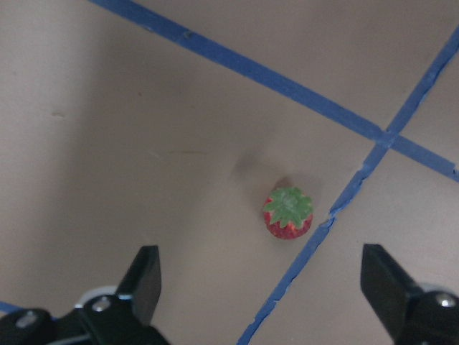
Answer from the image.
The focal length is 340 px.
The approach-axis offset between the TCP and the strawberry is 4.4 centimeters.
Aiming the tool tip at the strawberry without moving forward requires 1.9 centimeters right and 0.8 centimeters up.
